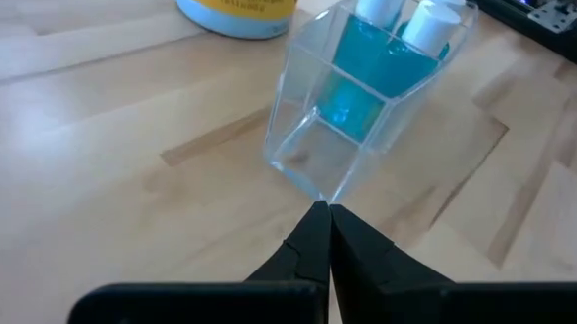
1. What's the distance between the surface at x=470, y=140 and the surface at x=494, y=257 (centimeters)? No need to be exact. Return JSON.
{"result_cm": 11}
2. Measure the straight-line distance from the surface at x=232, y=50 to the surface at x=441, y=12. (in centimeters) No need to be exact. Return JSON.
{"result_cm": 16}
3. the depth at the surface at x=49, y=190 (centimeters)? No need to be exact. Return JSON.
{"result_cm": 15}
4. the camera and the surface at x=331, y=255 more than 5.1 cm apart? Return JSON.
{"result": true}
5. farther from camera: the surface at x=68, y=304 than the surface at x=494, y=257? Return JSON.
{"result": false}
